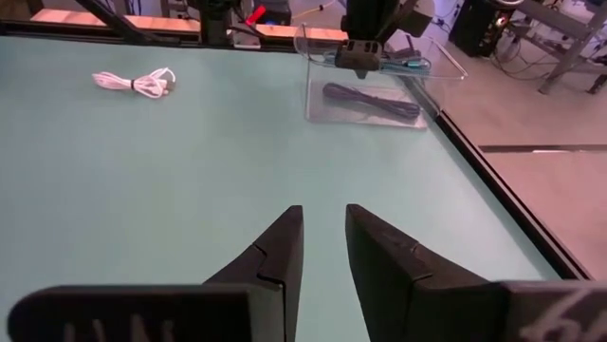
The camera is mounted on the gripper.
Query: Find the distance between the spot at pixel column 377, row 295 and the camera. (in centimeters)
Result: 7.8 centimeters.
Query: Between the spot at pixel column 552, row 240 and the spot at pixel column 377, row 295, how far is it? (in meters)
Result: 0.373 meters.
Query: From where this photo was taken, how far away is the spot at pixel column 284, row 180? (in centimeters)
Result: 37.1 centimeters.
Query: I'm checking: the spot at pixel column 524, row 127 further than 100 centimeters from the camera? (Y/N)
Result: Y.
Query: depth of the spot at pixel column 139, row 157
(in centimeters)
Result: 36.7 centimeters.
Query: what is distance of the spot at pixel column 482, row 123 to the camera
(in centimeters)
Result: 210.3 centimeters.
